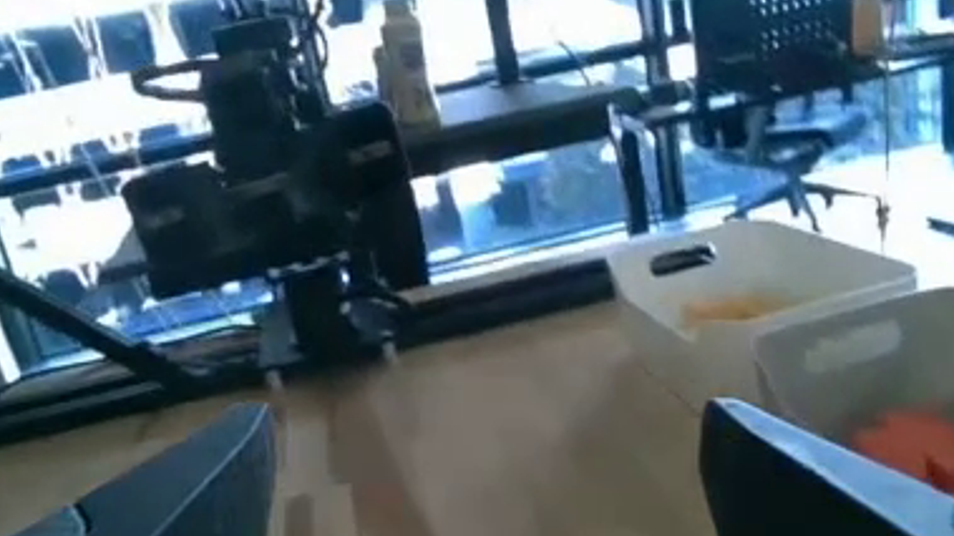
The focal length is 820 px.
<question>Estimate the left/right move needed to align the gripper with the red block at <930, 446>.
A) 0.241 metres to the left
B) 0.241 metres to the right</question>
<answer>B</answer>
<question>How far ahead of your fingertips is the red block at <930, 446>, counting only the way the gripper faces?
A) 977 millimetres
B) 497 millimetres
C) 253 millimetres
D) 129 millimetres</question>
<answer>C</answer>
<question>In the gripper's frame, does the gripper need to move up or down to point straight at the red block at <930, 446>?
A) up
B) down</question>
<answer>B</answer>
